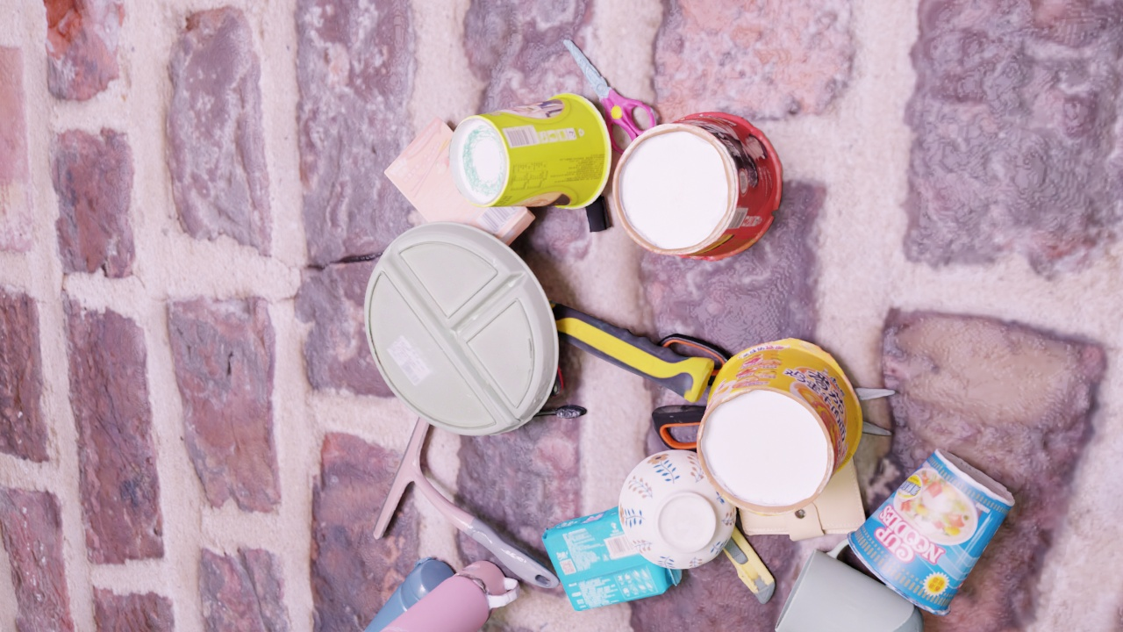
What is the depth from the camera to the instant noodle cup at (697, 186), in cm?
70.4
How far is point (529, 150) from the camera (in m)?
0.69
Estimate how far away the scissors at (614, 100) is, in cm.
77.3
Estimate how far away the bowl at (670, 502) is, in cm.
75.9
